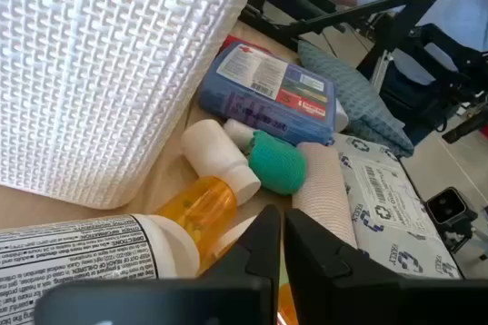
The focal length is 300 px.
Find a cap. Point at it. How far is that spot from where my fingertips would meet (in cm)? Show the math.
Where the fingertips would meet: pixel (282, 218), depth ≈ 11.0 cm
Cap: pixel (244, 182), depth ≈ 25.1 cm
Forward = object depth - fingertip depth = 25.1 - 11.0 = 14.1 cm
Right of the fingertips ≈ -2.0 cm
Down from the fingertips ≈ -0.6 cm
Straight-line distance = sqrt(forward^2 + right^2 + down^2) = sqrt(14.1^2 + (-2.0)^2 + (-0.6)^2) = 14.3 cm
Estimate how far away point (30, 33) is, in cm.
12.5
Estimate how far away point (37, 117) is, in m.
0.153
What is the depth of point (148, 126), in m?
0.162
